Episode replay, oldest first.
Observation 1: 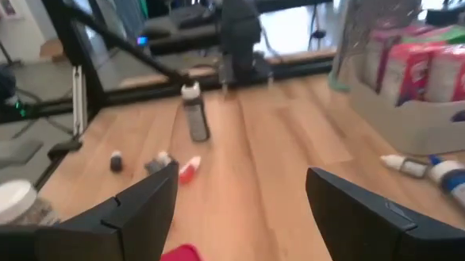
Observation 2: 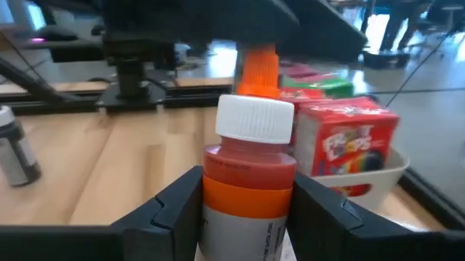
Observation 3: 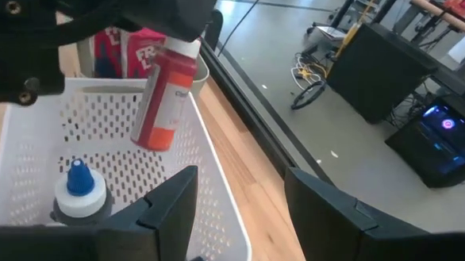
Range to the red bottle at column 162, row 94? Approximately 0.198 meters
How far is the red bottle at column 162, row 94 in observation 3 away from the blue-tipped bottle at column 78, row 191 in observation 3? Approximately 0.089 meters
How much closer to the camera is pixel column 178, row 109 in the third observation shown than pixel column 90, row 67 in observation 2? 0.523 meters
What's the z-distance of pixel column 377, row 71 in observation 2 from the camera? Approximately 3.582 meters
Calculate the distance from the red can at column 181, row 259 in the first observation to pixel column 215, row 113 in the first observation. Approximately 0.309 meters
